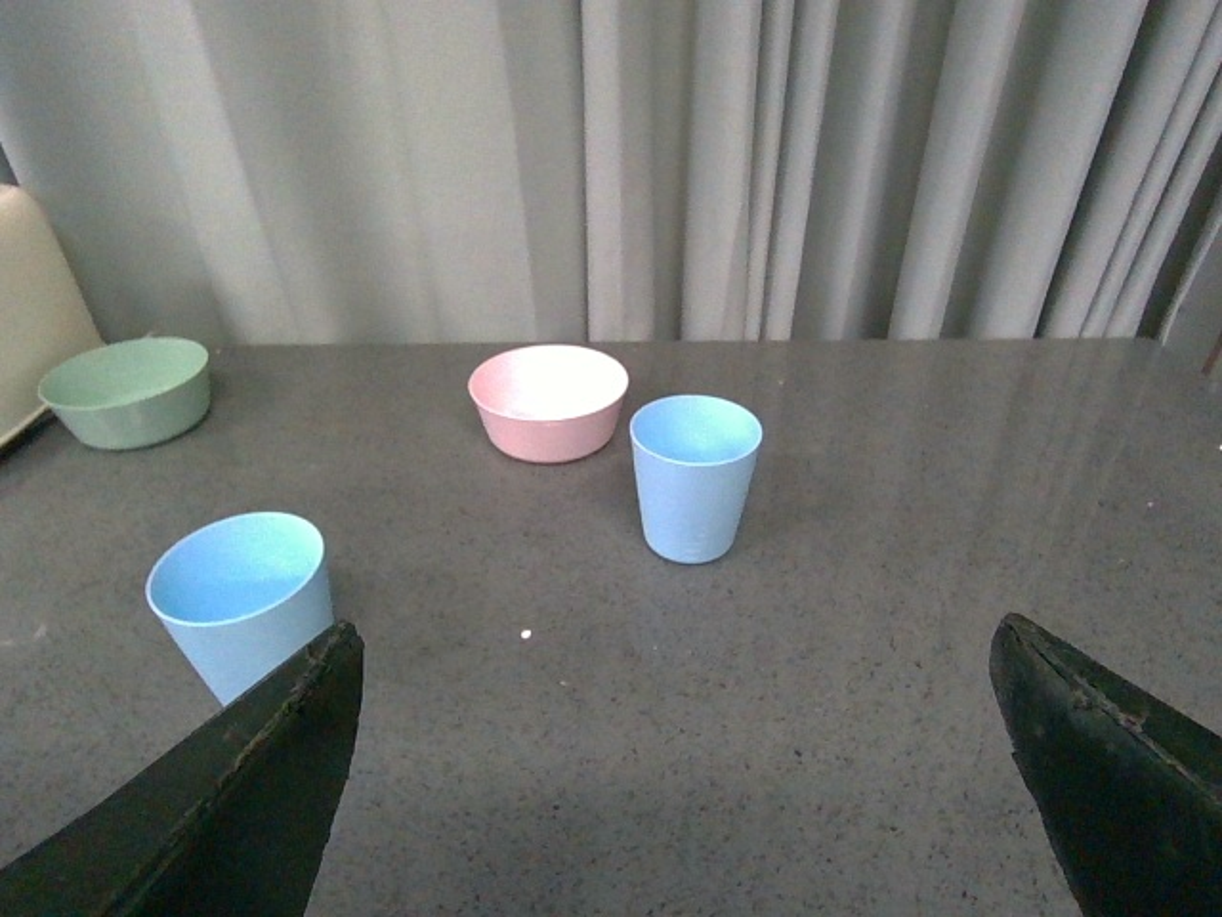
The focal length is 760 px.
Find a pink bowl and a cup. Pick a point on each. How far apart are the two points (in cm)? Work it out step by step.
Pink bowl: pixel (548, 400), depth ≈ 63.1 cm
Cup: pixel (694, 440), depth ≈ 48.5 cm
Offset across the image ≈ 11.1 cm
Depth offset = 63.1 − 48.5 = 14.6 cm
Straight-line distance = √(offset across the image² + depth offset²) = √(11.1² + 14.6²) = 18.3 cm
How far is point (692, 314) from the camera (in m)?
0.730
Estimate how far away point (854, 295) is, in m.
0.732
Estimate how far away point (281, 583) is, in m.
0.400
